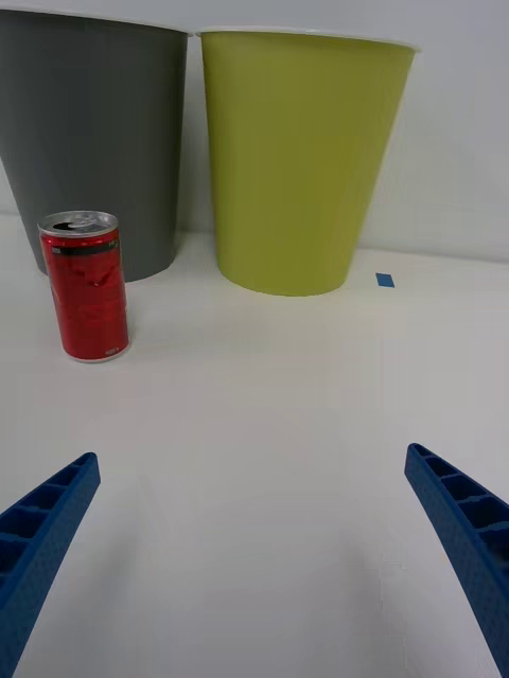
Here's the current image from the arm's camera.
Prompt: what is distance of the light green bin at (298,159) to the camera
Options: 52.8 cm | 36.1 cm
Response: 36.1 cm

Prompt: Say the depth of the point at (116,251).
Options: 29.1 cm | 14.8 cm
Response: 29.1 cm

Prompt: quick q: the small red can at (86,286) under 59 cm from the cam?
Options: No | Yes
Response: Yes

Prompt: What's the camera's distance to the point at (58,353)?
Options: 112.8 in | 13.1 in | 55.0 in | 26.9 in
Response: 13.1 in

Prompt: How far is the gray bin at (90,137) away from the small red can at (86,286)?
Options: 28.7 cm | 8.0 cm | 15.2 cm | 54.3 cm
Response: 15.2 cm

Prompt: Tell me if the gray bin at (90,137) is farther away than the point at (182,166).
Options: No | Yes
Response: No

